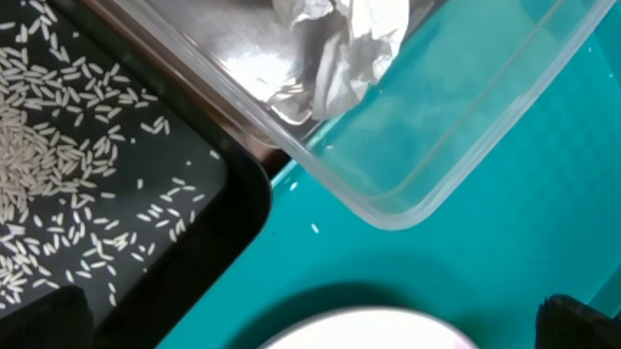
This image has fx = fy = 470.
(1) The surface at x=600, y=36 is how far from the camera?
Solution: 30.5 cm
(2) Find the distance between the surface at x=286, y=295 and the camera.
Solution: 27.1 cm
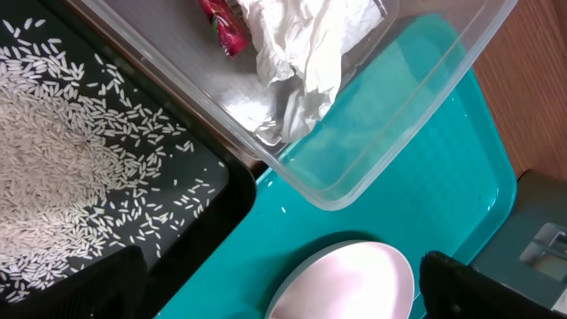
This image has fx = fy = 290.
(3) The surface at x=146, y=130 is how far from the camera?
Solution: 20.6 cm
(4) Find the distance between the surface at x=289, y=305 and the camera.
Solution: 28.8 cm
